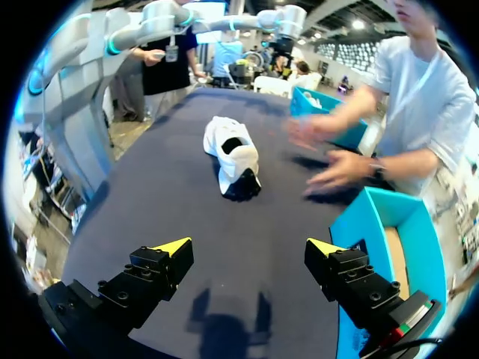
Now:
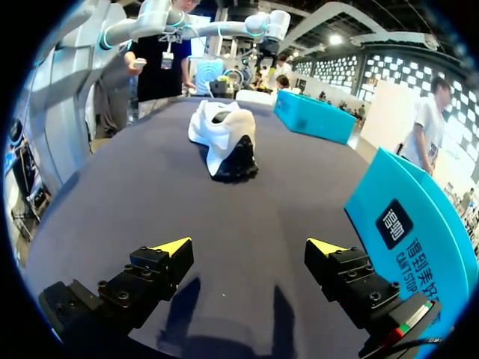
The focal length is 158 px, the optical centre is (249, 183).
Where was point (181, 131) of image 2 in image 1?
[197, 137]
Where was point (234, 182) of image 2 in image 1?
[239, 200]
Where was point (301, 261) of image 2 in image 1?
[279, 269]
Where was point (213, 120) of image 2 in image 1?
[223, 147]
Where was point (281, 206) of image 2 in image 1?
[274, 223]
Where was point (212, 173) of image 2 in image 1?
[223, 192]
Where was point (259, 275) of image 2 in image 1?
[247, 275]
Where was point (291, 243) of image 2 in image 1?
[275, 255]
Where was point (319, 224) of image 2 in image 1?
[303, 240]
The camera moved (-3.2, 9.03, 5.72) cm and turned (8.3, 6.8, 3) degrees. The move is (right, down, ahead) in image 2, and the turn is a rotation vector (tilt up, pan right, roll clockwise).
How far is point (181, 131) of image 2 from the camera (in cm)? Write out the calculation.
Match in image 1: (197, 137)
Lens distortion: too large to triangulate
Estimated depth ≈ 43.2 cm
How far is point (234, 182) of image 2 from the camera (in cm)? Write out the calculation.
Match in image 1: (239, 200)
Lens distortion: small
Without the rotation = (239, 200) rotated by (-8.3, -6.8, -3) degrees = (221, 225)
Shift in y = 225 - 182 = 43 px
Pixels from centre = 225 - 183 = 42 px
Depth = (focal length × move down - pixels from centre × move ahead) / shift = (158 × 9.03 - 42 × 5.72) / 43 = (1426.74 - 240.24) / 43 = 1186.5 / 43 = 27.6 cm
